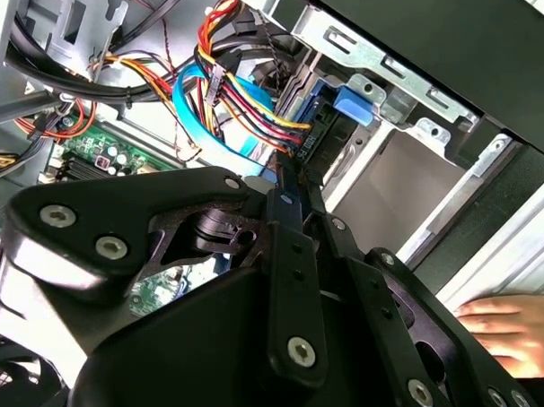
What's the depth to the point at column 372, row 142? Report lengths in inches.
6.4 inches.
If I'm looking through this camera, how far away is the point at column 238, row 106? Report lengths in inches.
6.3 inches.
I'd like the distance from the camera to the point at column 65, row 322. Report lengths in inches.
2.5 inches.
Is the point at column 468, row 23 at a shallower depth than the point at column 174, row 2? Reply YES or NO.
YES.
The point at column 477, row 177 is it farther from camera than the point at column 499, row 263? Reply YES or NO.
NO.
